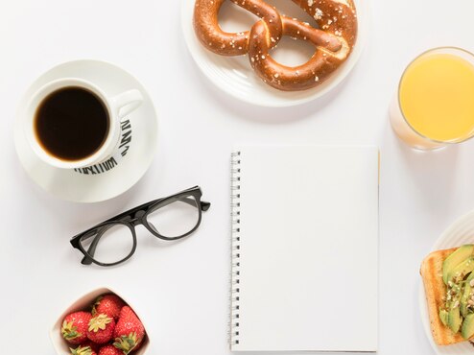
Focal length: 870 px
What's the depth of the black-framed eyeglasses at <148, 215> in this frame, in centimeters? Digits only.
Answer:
89.0
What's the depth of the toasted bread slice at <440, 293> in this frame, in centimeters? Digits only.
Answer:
87.1
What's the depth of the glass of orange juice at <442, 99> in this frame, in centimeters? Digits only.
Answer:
83.9
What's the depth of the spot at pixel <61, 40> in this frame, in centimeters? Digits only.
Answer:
89.0
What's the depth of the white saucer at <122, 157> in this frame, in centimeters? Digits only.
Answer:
86.0
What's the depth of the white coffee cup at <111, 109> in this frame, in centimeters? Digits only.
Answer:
81.0
